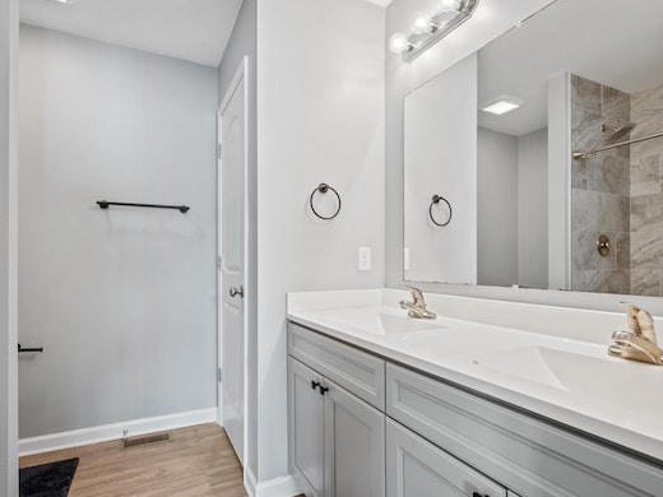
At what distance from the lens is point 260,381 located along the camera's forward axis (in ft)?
5.50

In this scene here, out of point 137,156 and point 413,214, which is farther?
point 137,156

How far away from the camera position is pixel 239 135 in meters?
2.02

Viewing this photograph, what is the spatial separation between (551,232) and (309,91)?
1238mm

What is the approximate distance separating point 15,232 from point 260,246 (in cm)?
92

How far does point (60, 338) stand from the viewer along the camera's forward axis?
213cm

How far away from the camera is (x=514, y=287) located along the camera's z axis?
140 centimetres

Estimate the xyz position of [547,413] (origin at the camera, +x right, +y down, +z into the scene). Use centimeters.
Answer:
(37, 28, 64)

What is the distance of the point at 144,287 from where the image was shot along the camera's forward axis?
7.77 ft

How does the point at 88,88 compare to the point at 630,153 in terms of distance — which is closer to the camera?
the point at 630,153

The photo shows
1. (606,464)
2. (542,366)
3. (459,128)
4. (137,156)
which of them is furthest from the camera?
(137,156)

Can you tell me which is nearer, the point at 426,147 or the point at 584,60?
the point at 584,60

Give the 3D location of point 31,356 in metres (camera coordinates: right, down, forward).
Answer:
(-1.77, 0.64, 2.07)

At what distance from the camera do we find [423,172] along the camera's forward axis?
5.93 ft

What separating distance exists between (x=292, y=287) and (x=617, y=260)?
1211mm

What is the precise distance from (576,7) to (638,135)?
49 centimetres

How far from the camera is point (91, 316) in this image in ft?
7.27

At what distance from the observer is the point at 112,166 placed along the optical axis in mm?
2313

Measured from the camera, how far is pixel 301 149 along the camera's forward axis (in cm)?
179

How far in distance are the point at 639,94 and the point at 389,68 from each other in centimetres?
123

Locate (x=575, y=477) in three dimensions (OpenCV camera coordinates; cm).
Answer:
(40, 38, 61)

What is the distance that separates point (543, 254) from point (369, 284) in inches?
34.4

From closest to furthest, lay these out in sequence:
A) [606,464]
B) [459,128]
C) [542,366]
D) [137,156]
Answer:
[606,464]
[542,366]
[459,128]
[137,156]
